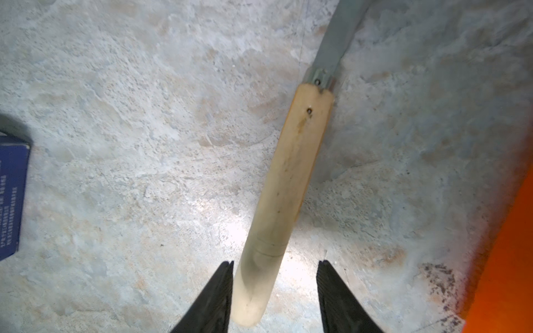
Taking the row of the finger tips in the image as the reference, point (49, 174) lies above it.
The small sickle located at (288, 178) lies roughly 4.5 centimetres from the fingertips.
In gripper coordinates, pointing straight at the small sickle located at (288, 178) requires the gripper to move up.
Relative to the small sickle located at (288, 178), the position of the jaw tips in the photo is lower.
